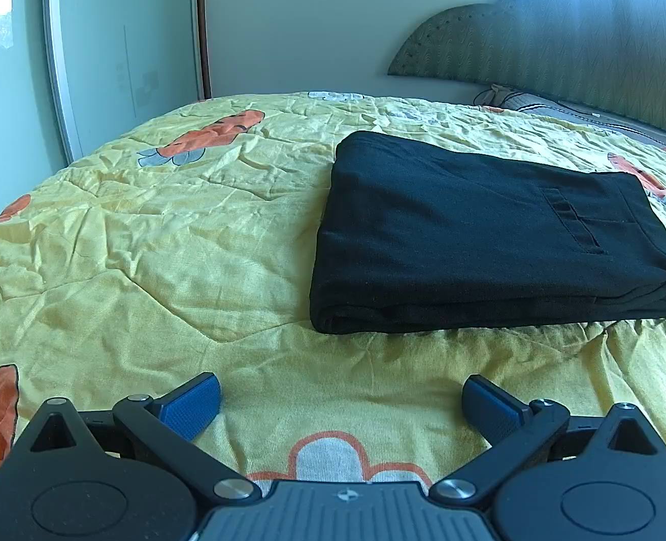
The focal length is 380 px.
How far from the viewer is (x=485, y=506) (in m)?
0.057

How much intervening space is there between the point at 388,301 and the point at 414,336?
0.022 metres

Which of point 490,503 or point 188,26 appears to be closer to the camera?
point 490,503

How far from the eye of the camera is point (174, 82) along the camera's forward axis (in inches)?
44.79

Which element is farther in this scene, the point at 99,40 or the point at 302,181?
the point at 99,40

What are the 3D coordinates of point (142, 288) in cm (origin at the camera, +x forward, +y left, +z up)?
(19.2, 10.6, -0.9)

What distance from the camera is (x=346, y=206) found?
21.4cm

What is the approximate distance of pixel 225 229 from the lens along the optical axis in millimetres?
240

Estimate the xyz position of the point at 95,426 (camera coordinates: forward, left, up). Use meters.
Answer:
(0.078, 0.062, -0.039)

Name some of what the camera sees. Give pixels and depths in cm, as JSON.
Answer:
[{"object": "yellow flowered bedspread", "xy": [148, 235], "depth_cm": 23.4}, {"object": "scalloped headboard", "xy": [605, 42], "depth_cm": 97.0}, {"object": "black pants", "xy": [478, 235], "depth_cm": 19.6}]

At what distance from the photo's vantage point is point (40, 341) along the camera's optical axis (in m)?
0.153

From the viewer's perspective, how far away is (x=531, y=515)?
0.047 m

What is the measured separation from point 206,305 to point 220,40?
1459mm

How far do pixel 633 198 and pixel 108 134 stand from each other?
1.100 meters

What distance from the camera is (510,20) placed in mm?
1031

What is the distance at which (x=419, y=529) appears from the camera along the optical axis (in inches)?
1.93

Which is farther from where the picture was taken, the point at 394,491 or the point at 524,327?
the point at 524,327

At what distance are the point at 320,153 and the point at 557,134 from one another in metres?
0.441
